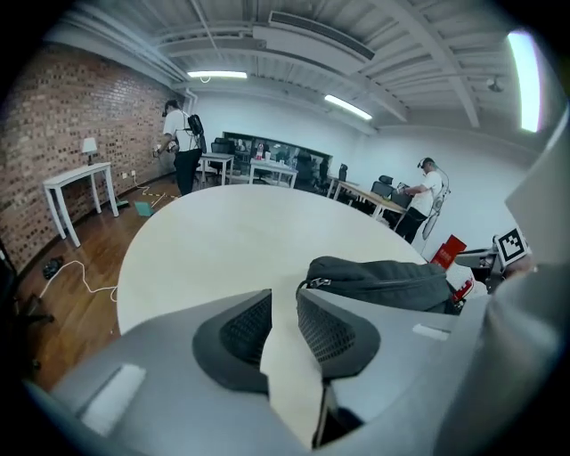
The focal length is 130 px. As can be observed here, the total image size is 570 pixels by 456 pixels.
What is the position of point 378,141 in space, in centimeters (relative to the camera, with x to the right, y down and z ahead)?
(274.6, -248.1, 306.9)

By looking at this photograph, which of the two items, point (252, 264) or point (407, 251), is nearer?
point (252, 264)

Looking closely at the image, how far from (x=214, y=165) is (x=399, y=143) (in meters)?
4.874

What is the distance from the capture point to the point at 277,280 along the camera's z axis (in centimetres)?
23.4

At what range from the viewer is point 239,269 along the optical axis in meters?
0.234

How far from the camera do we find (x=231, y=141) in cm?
350.6

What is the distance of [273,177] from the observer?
4.200 metres

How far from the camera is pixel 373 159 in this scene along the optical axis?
331.1cm

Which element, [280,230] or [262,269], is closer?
[262,269]

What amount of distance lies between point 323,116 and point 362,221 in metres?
4.435

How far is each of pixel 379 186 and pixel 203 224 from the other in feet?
10.635

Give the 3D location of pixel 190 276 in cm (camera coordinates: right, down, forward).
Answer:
(-15.9, 8.5, 19.0)

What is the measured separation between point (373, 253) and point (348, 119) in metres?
4.257

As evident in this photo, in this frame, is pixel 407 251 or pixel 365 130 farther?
pixel 365 130

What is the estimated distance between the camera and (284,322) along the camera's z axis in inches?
6.66

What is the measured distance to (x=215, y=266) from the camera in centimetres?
22.4

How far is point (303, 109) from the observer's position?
10.550ft
